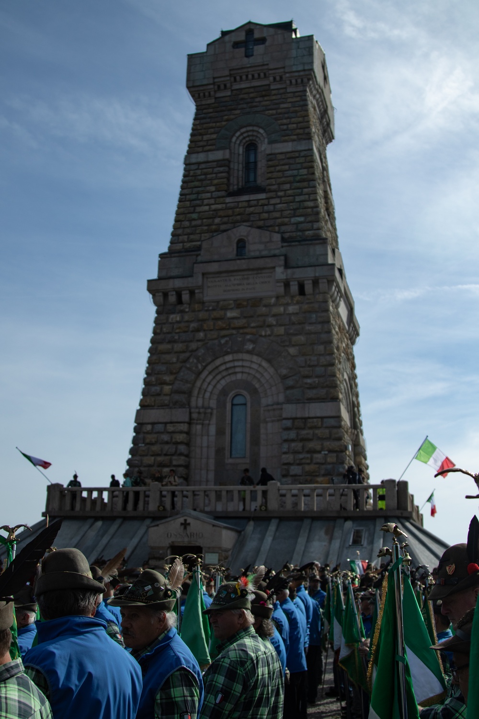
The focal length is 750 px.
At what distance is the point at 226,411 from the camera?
23516 millimetres

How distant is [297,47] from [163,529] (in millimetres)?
17966

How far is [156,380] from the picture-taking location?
24.2 metres

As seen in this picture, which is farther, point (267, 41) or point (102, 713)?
point (267, 41)

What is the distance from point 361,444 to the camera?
83.3 ft

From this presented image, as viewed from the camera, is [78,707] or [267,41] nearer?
[78,707]

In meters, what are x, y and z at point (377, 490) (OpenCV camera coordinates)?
(3.46, 3.28, 18.83)

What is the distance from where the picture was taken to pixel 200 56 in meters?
27.7

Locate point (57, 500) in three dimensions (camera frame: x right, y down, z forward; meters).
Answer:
(-5.03, 3.90, 20.83)

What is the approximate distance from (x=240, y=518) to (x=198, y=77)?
54.5 ft

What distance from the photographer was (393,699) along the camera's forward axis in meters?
4.39

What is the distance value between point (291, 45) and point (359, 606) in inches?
884

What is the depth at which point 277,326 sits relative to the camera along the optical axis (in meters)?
23.7

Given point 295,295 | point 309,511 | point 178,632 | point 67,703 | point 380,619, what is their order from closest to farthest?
point 67,703 < point 380,619 < point 178,632 < point 309,511 < point 295,295

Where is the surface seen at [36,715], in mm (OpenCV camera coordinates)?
(-717, 1255, 2656)

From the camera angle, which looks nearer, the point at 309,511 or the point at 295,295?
the point at 309,511

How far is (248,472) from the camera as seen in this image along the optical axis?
71.2 ft

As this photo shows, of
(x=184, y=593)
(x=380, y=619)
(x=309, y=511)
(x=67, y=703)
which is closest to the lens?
(x=67, y=703)

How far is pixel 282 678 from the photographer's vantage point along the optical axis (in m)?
4.77

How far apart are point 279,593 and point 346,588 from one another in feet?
10.1

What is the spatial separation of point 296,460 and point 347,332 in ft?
23.1

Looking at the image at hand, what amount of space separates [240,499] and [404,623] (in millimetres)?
15290

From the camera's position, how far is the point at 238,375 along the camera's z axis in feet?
77.6
